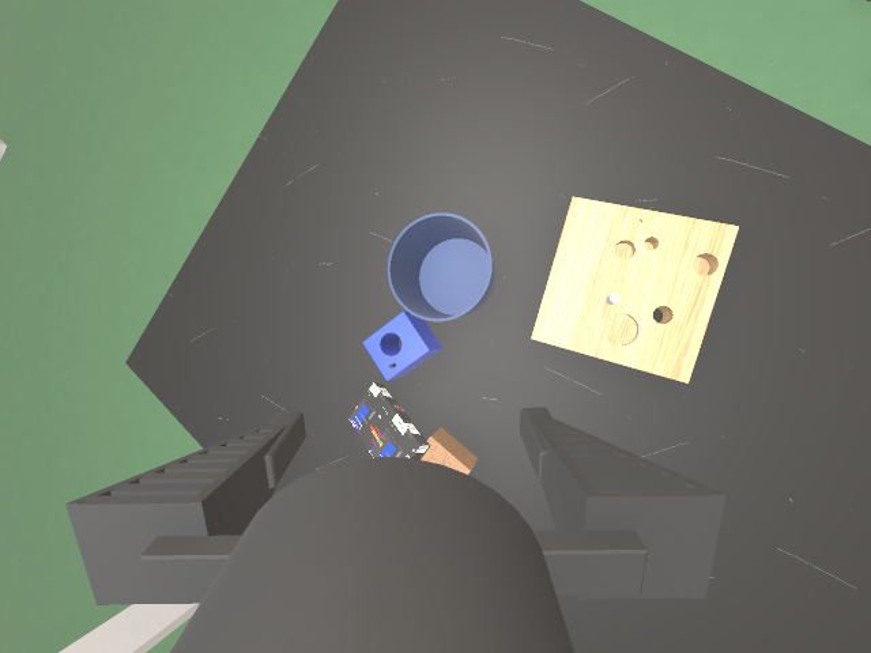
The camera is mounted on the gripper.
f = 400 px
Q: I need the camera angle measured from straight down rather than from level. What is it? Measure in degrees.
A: 17 degrees
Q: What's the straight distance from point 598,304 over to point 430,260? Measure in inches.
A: 9 inches
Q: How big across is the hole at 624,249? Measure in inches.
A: 1 inch
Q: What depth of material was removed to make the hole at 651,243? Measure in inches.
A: 1 inch
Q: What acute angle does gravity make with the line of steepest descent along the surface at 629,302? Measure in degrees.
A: 90 degrees
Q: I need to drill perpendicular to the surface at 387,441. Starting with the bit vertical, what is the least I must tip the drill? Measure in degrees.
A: 26 degrees
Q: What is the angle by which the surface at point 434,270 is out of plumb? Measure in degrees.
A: 90 degrees
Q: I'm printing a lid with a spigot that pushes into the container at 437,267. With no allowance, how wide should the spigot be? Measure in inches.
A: 5 inches
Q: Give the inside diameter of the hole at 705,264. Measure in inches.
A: 1 inch
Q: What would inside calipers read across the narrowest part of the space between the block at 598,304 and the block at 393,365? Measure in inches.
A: 5 inches
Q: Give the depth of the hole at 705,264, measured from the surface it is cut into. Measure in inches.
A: 1 inch
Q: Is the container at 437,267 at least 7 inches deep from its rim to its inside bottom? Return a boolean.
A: False
